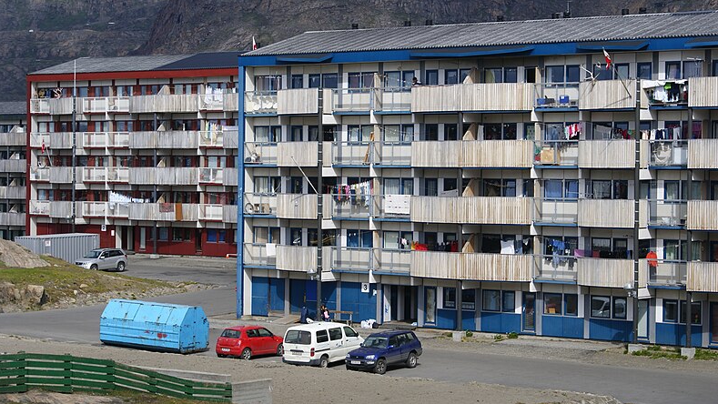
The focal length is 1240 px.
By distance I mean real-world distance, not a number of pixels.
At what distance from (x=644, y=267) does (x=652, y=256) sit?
1.34 m

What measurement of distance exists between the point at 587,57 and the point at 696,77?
238 inches

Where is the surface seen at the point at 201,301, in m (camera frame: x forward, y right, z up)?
(79.32, -10.03, -6.35)

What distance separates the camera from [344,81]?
6832 centimetres

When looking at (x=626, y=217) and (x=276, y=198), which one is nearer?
(x=626, y=217)

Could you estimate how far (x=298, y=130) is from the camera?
229 feet

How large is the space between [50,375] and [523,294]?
2914 centimetres

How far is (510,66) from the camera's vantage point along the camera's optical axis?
64.2 metres

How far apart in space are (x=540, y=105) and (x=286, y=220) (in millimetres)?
16180

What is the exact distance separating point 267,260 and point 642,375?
79.7 ft

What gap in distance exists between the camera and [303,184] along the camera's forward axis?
6982cm

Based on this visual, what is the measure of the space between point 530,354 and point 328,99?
18.3 metres

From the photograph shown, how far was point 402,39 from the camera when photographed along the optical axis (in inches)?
2744

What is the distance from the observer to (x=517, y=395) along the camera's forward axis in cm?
4511

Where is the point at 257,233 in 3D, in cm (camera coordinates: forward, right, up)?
(7132, -584, -180)

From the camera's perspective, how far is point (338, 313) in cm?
6787

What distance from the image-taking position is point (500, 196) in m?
63.5

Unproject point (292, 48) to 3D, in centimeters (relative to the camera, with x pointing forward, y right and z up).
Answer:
(7101, -379, 875)

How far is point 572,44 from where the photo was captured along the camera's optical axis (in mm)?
61775
